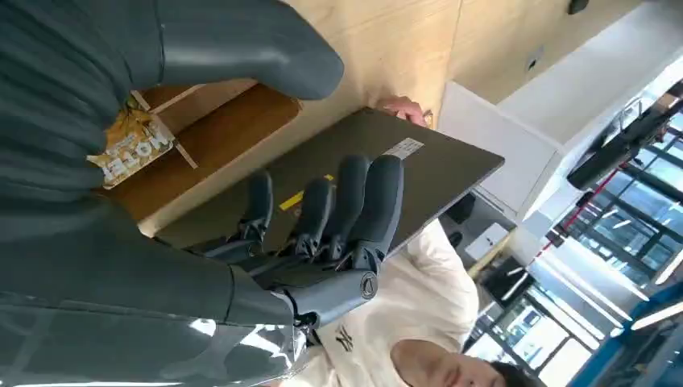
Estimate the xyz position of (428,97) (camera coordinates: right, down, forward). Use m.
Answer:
(0.163, -0.187, 0.653)

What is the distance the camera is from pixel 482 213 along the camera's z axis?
316.0 centimetres

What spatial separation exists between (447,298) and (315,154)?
1.596ft

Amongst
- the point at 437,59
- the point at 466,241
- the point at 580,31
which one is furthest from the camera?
the point at 466,241

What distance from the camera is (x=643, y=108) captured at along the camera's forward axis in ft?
2.236

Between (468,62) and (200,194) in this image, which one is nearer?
(200,194)

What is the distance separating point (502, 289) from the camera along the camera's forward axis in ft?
10.185

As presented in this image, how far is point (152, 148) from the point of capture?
0.244m

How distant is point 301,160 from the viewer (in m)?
0.463

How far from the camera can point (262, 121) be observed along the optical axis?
0.959ft

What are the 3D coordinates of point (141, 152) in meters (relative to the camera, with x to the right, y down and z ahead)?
(-0.141, -0.031, 0.242)

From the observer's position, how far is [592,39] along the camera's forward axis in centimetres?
104.9

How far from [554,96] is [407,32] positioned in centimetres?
57.9

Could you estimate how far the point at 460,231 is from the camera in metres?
3.101

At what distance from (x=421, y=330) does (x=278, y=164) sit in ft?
1.657

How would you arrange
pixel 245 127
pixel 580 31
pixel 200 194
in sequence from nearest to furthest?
pixel 245 127 → pixel 200 194 → pixel 580 31

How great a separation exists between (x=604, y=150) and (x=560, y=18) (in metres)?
0.375

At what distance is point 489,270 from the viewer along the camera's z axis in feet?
10.580

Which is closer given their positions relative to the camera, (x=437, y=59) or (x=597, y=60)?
(x=437, y=59)

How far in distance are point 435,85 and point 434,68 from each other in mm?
40

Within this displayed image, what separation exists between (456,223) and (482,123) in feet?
8.732

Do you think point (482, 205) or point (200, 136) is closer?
point (200, 136)

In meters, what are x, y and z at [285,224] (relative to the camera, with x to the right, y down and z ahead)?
(-0.061, 0.030, 0.376)
